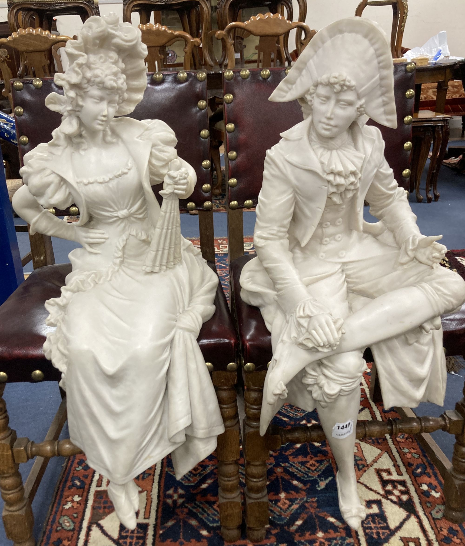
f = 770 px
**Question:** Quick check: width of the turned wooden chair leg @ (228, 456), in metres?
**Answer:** roughly 0.05 m

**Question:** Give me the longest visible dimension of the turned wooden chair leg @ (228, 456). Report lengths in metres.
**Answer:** roughly 0.36 m

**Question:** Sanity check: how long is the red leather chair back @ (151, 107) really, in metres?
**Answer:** roughly 0.47 m

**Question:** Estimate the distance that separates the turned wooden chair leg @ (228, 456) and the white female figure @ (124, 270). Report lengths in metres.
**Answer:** roughly 0.45 m

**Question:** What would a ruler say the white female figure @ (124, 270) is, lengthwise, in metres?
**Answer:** roughly 1.00 m

